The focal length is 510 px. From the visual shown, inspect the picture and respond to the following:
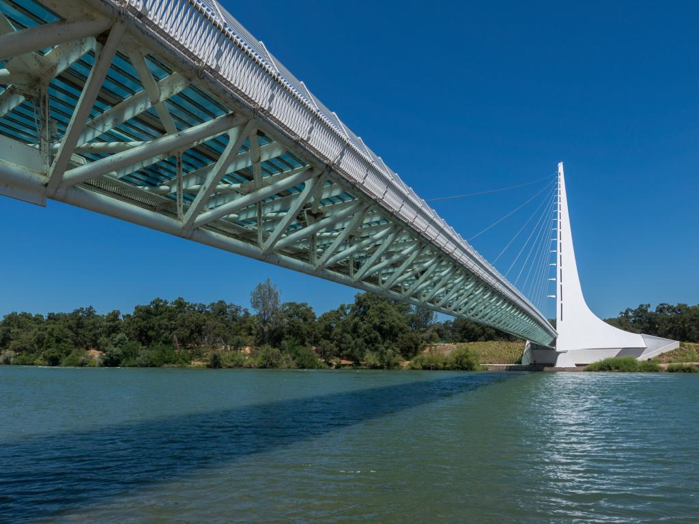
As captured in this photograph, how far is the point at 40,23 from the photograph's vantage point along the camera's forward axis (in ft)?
26.7

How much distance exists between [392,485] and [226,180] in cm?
892

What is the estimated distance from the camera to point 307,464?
1223 centimetres

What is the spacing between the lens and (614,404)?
1057 inches

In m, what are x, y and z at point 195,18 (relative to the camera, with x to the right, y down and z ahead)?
(-2.53, -4.01, 8.33)

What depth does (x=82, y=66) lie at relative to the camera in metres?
8.99

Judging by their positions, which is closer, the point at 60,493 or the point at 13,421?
the point at 60,493

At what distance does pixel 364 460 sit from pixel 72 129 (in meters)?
9.83

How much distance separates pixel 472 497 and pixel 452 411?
14722mm

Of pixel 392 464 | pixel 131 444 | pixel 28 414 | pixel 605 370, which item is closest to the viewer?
pixel 392 464

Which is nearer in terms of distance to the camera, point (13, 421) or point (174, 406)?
point (13, 421)

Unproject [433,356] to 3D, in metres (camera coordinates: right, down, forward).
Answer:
(13.14, 14.74, 79.06)

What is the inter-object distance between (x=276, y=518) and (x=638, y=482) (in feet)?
25.7

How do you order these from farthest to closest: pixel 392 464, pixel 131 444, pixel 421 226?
pixel 421 226
pixel 131 444
pixel 392 464

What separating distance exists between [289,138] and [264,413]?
1522 cm

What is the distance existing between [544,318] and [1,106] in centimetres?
5619

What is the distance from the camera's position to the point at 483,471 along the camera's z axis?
37.6 ft

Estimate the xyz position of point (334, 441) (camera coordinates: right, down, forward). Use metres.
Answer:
(-0.44, 5.44, 15.33)

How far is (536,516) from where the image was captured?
334 inches

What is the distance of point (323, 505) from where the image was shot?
9.04 metres

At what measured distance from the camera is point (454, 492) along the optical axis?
32.3ft

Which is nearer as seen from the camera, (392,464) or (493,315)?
(392,464)

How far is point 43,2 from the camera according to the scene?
629cm
